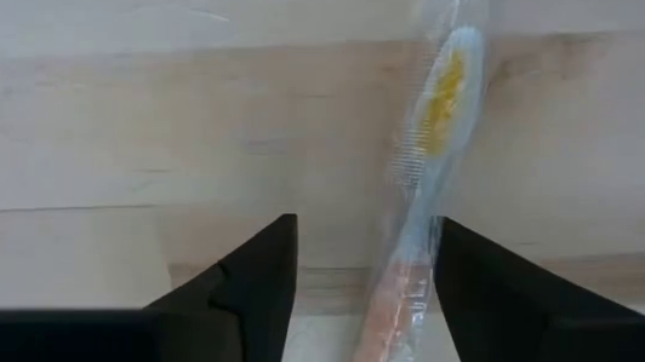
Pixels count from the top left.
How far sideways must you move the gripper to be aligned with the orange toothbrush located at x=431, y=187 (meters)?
0.019 right

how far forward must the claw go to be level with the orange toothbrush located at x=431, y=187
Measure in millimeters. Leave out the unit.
7

